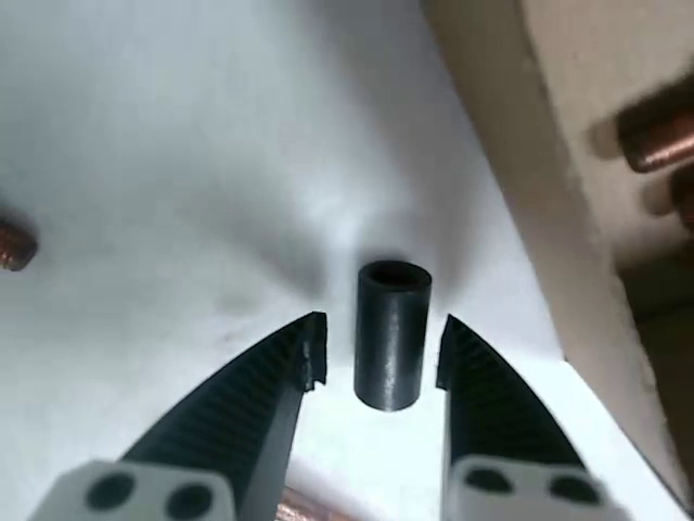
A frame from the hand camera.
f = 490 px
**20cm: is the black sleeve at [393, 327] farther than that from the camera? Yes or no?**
No.

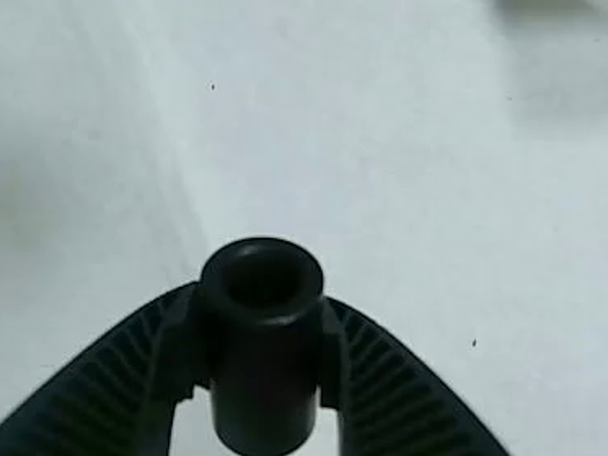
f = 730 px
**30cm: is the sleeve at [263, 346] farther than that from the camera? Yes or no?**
No.

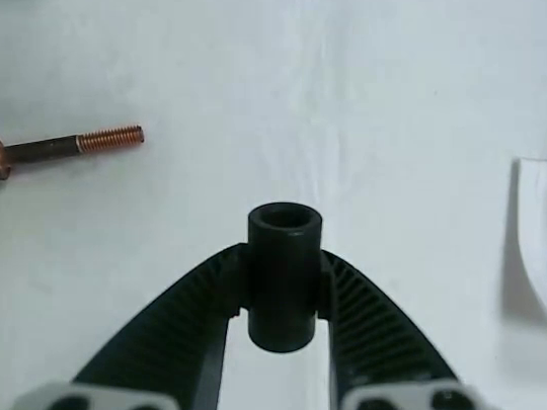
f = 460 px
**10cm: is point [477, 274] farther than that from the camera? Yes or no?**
Yes.

